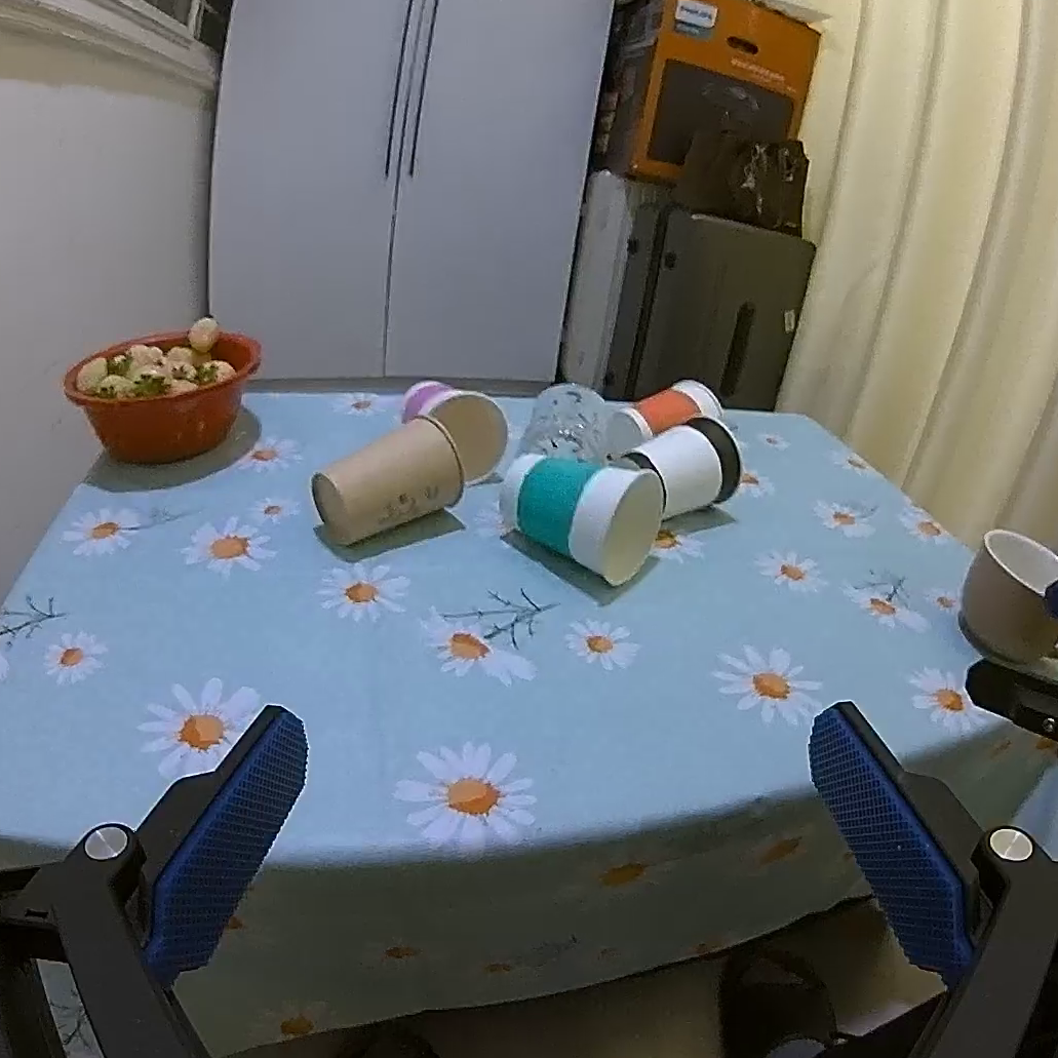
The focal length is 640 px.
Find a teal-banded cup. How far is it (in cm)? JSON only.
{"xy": [596, 513], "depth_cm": 37.6}
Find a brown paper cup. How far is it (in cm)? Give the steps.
Position in the image: (407, 472)
Edge pixels: (316, 508), (456, 452)
Span in the image = sqrt((456 - 316)^2 + (508 - 452)^2) = 151 px
Physical span ≈ 10.0 cm
Depth = focal length * physical span / span in the image = 640 * 10.0 / 151 = 42.4 cm
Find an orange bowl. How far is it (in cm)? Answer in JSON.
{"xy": [151, 430], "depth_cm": 41.4}
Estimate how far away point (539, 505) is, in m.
0.404
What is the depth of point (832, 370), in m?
1.319
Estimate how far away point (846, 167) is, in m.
1.145
